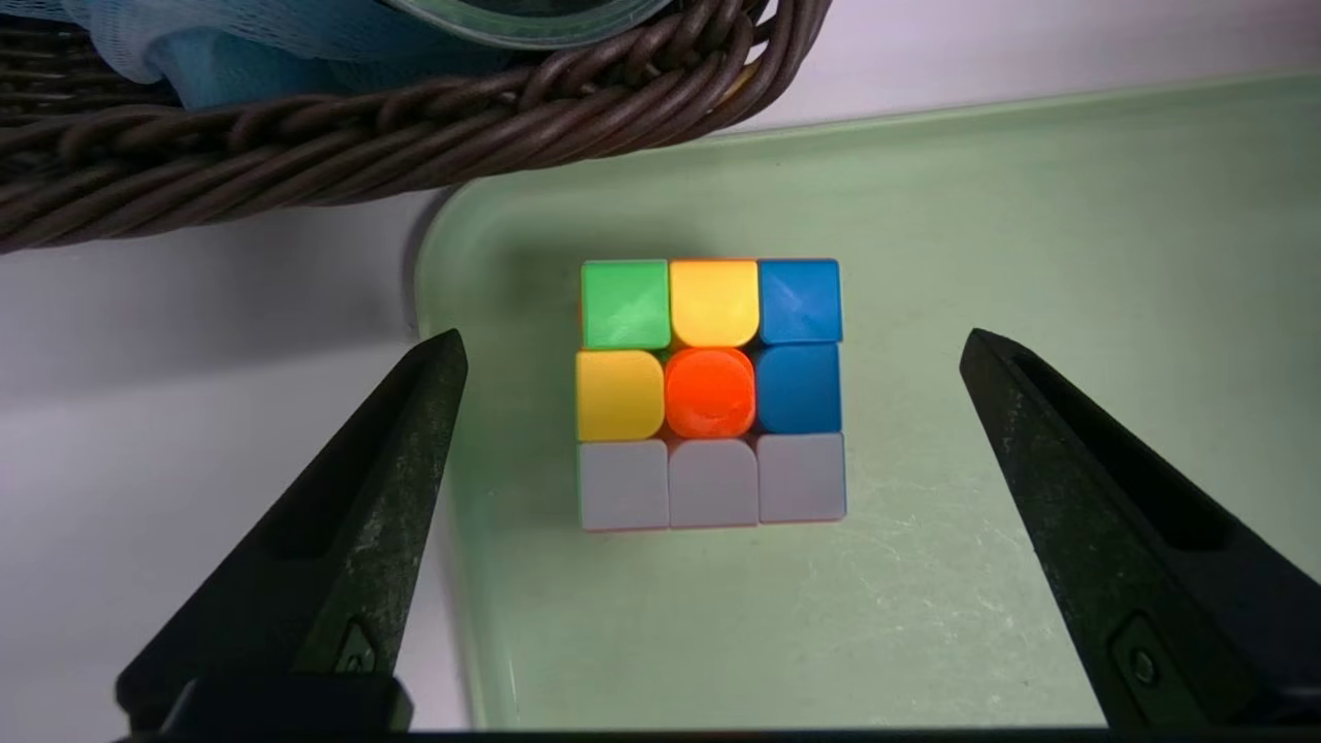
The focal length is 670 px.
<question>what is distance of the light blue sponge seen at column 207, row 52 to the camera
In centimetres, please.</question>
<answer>roughly 12.3 centimetres</answer>
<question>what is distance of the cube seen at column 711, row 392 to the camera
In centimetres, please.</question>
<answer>roughly 13.9 centimetres</answer>
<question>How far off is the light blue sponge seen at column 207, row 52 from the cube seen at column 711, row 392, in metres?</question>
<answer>roughly 0.116 metres</answer>
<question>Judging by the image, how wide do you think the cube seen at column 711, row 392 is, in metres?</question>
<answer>roughly 0.019 metres</answer>
